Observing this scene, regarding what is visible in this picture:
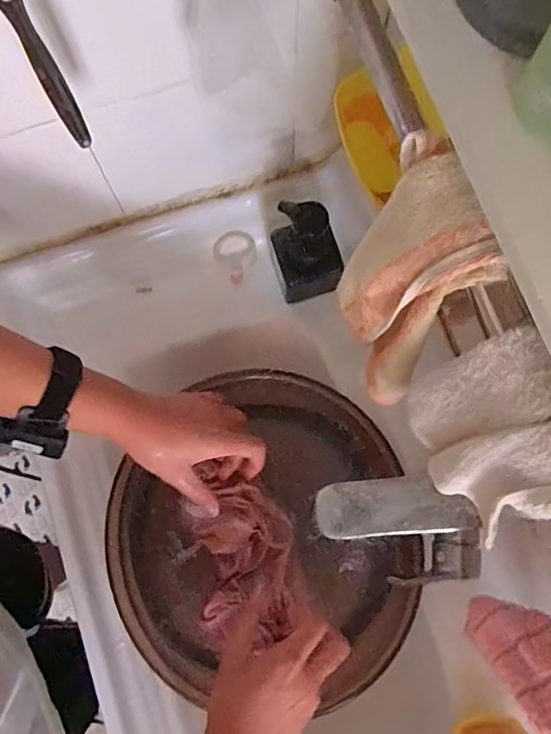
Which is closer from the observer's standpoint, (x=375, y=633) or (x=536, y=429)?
(x=536, y=429)

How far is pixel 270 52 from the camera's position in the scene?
1.525 ft

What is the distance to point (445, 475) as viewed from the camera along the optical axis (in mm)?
337

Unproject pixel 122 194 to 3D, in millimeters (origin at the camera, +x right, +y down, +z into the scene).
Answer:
(-166, -186, 595)

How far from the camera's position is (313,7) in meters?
0.43

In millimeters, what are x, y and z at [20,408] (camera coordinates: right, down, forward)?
(-193, 32, 405)

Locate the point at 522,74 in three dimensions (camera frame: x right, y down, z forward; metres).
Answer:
(0.107, -0.126, 0.236)

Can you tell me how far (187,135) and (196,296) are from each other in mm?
174

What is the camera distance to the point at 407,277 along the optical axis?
0.33 meters

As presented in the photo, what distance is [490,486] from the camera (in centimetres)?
32.8

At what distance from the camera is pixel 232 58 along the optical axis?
459mm

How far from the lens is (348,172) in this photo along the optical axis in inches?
24.58

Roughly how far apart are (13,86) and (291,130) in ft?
0.87

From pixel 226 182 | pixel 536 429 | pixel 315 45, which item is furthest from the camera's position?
pixel 226 182

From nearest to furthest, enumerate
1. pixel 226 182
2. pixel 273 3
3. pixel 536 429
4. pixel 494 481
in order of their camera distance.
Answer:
pixel 536 429, pixel 494 481, pixel 273 3, pixel 226 182

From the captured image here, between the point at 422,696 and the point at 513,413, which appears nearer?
the point at 513,413

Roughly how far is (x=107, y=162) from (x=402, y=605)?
0.54 m

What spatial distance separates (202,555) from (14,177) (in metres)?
0.40

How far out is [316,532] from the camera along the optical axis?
571 millimetres

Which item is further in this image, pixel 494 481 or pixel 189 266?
pixel 189 266

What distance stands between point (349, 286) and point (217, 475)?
24.1 cm

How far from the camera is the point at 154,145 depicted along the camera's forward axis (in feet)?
1.77

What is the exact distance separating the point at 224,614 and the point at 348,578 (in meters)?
0.14
